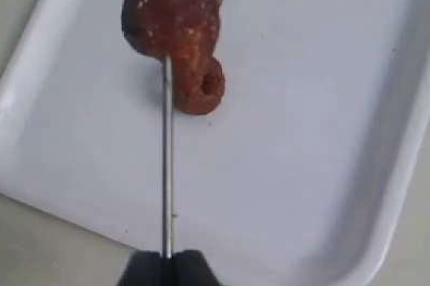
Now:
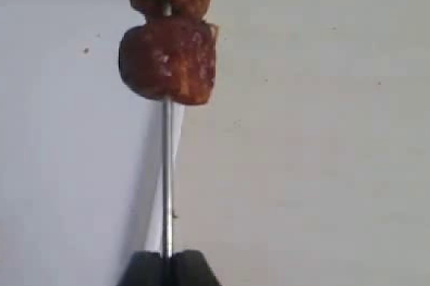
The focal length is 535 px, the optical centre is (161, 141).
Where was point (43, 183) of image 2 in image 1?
[278, 13]
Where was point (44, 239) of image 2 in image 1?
[277, 77]
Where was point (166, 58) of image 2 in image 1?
moved
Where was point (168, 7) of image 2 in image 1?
moved
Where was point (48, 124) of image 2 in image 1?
out of view
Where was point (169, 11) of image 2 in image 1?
moved
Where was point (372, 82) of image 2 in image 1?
out of view
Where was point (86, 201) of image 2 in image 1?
[332, 37]
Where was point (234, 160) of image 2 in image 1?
out of view
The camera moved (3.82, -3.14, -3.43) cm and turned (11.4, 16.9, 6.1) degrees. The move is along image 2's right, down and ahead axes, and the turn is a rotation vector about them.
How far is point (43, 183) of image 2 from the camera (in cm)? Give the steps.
Match in image 1: (278, 13)
Lens distortion: small
Without the rotation = (278, 13) rotated by (-11.4, -16.9, -6.1) degrees = (109, 121)
Disparity in x = 109 − 43 = 66 px
Pixels from centre = 109 − 161 = -52 px
Depth = (focal length × move right − pixels from centre × move ahead) ÷ disparity = (535 × 3.82 − (-52) × (-3.43)) ÷ 66 = (2043.7 − 178.36) ÷ 66 = 1865.34 ÷ 66 = 28.3 cm
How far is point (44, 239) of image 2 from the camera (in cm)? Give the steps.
Match in image 1: (277, 77)
Lens distortion: small
Without the rotation = (277, 77) rotated by (-11.4, -16.9, -6.1) degrees = (115, 181)
Disparity in x = 115 − 44 = 71 px
Pixels from centre = 115 − 161 = -46 px
Depth = (focal length × move right − pixels from centre × move ahead) ÷ disparity = (535 × 3.82 − (-46) × (-3.43)) ÷ 71 = (2043.7 − 157.78) ÷ 71 = 1885.92 ÷ 71 = 26.6 cm
